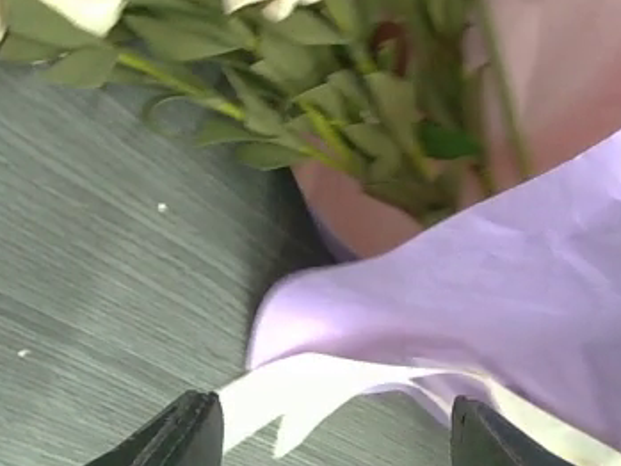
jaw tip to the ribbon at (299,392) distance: 16.4 centimeters
